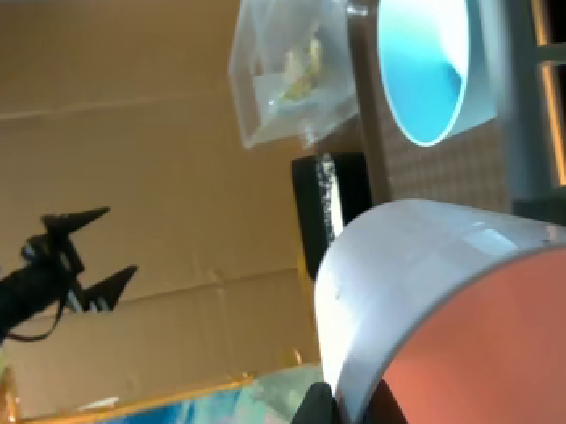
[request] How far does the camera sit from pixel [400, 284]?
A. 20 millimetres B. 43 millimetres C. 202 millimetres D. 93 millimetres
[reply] D
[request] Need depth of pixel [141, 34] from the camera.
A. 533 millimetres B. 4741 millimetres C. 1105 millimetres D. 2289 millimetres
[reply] C
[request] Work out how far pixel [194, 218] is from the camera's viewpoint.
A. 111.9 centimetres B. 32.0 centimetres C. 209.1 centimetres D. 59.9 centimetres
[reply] A
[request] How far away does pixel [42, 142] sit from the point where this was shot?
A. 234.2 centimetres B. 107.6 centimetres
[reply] B
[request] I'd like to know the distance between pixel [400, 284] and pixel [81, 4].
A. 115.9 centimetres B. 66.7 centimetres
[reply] A
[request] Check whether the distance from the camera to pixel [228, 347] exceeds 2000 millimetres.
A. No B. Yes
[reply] A
